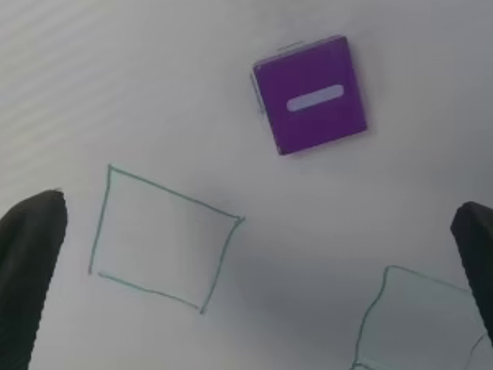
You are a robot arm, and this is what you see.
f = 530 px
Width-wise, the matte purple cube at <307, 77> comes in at 29 millimetres.
